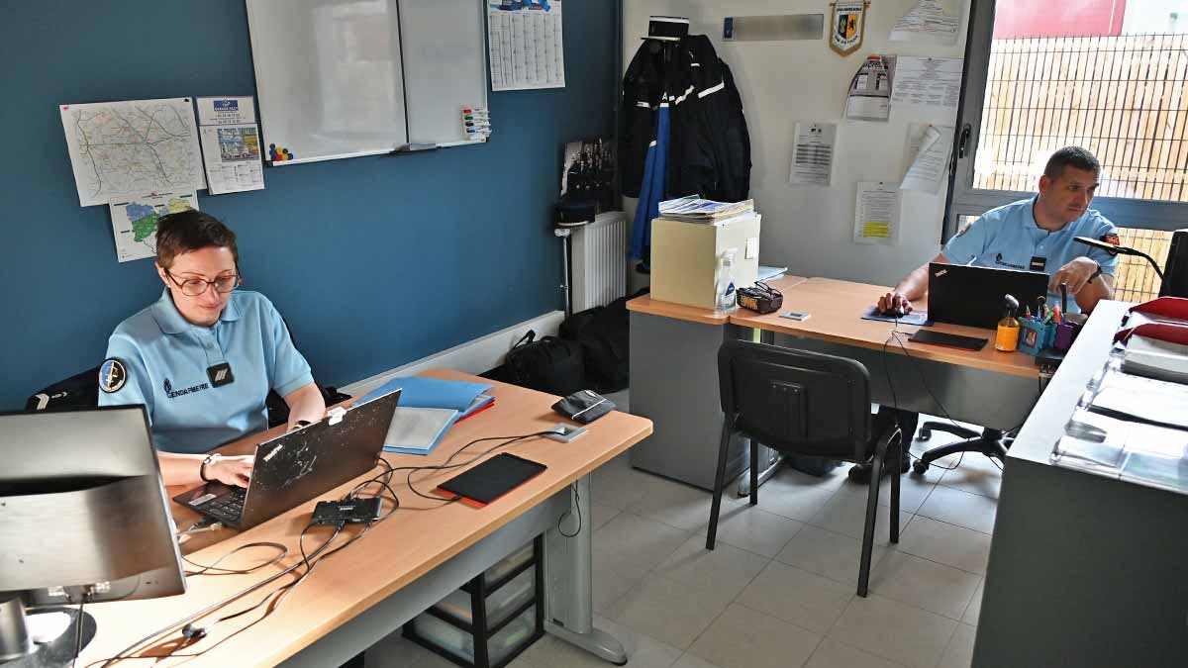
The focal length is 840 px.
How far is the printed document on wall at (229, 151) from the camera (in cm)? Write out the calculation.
Edges: (225, 95), (237, 192)
True span: about 37.6 cm
Apparent span = sqrt((237 - 225)^2 + (192 - 95)^2) = 98 px
Depth = focal length * true span / apparent span = 840 * 37.6 / 98 = 322.3 cm
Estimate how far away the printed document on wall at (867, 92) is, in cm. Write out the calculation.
Edges: (873, 54), (866, 120)
True span: about 34.3 cm
Apparent span = sqrt((873 - 866)^2 + (120 - 54)^2) = 66 px
Depth = focal length * true span / apparent span = 840 * 34.3 / 66 = 436.5 cm
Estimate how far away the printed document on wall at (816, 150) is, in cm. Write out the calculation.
Edges: (816, 122), (809, 185)
True span: about 34.6 cm
Apparent span = sqrt((816 - 809)^2 + (185 - 122)^2) = 63 px
Depth = focal length * true span / apparent span = 840 * 34.6 / 63 = 461.3 cm
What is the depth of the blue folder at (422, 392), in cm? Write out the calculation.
Edges: (355, 405), (489, 386)
True span: about 39.2 cm
Apparent span = sqrt((489 - 355)^2 + (405 - 386)^2) = 135 px
Depth = focal length * true span / apparent span = 840 * 39.2 / 135 = 243.9 cm
